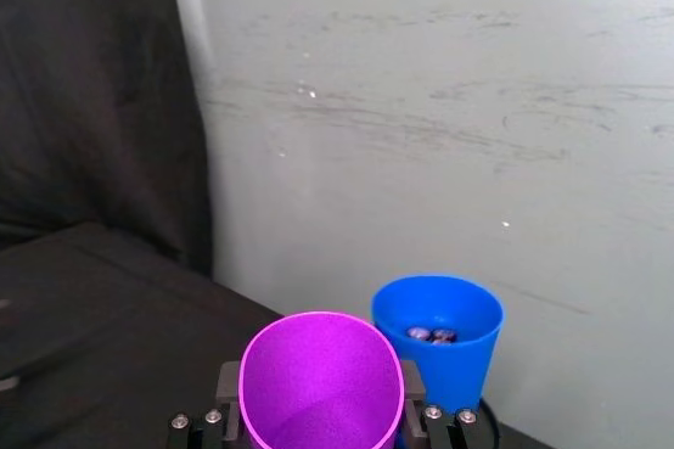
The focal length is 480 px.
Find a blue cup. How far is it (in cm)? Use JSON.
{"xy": [432, 303], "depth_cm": 26.5}
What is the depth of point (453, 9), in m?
0.552
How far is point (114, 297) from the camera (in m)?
0.612
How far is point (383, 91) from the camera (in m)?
0.661
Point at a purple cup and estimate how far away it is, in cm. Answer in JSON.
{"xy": [321, 379], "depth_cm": 17.4}
